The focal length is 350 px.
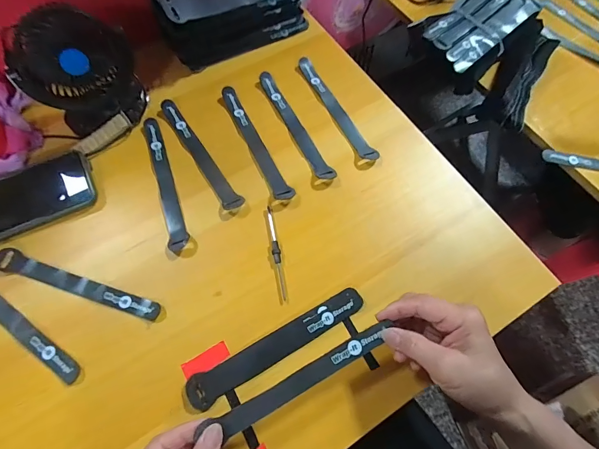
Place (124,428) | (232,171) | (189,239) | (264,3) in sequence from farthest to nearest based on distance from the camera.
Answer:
(264,3) > (232,171) > (189,239) > (124,428)

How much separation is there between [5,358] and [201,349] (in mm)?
201

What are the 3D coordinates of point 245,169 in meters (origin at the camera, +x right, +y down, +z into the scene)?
(-0.069, -0.071, 0.448)

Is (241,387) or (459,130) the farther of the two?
(459,130)

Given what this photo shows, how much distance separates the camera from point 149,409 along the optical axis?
338 mm

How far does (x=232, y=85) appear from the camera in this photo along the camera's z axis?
0.498m

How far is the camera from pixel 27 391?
0.341 metres

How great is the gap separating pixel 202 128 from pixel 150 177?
95 millimetres

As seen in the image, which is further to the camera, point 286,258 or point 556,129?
point 556,129

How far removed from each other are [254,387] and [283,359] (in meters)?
0.039

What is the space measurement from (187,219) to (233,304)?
4.73 inches

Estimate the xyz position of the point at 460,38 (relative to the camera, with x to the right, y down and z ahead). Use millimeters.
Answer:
(248, -287, 533)

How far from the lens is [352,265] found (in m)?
0.405

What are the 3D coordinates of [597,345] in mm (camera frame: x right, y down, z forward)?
(791, 321, 919)

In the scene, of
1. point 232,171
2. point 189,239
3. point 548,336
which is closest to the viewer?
point 189,239

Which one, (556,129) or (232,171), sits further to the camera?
(556,129)

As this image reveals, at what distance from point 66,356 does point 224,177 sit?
0.854 ft

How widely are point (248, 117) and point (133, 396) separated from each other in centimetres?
36.0

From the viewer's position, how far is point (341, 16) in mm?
719

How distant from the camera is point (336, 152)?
0.457 metres

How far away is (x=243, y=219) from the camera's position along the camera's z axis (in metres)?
0.419

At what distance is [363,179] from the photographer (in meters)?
0.445

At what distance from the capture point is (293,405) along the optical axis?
0.343 m
